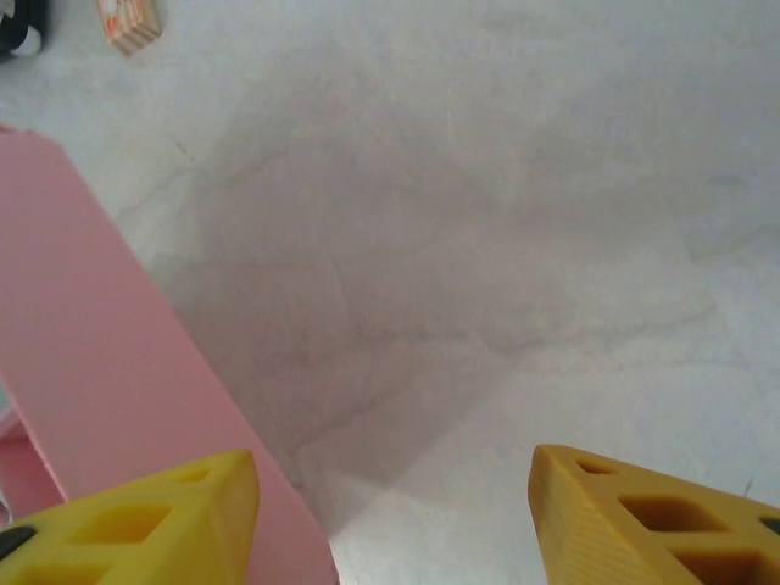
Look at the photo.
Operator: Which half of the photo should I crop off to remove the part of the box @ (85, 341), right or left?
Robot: Left.
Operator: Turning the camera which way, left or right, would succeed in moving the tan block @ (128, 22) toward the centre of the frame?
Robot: Left.
